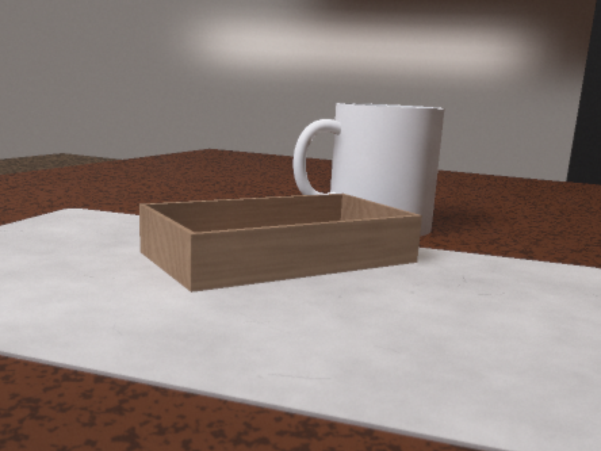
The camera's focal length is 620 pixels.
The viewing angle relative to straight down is 78 degrees.
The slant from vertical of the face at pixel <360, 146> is 0 degrees.
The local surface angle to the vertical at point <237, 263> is 0 degrees.
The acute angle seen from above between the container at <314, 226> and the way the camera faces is 58 degrees.
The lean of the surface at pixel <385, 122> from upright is 0 degrees.
